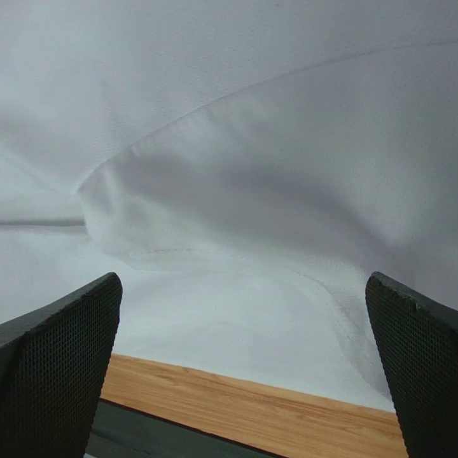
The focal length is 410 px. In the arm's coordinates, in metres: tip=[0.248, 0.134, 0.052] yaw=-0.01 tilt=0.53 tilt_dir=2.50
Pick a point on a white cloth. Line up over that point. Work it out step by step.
White cloth: at (243, 151)
Where the gripper would land: (286, 222)
Gap right in the picture ≈ -0.019 m
Gap up in the picture ≈ 0.030 m
Picture right, in the arm's axes = (cos(yaw), sin(yaw)) = (cos(-0.01), sin(-0.01)) = (1.000, -0.010)
Picture up, in the arm's axes = (-sin(yaw), cos(yaw)) = (0.010, 1.000)
Move = gap right × picture right + gap up × picture up = -0.019 × (1.000, -0.010) + 0.030 × (0.010, 1.000) = (-0.019, 0.030) m
New position = tip + move = (0.248, 0.134) + (-0.019, 0.030) = (0.229, 0.164) m
Length of the move = √((-0.019)² + 0.030²) = 0.036 m
Lined up to begin with (within 0.02 m)? 0.036 ≥ 0.02, so no
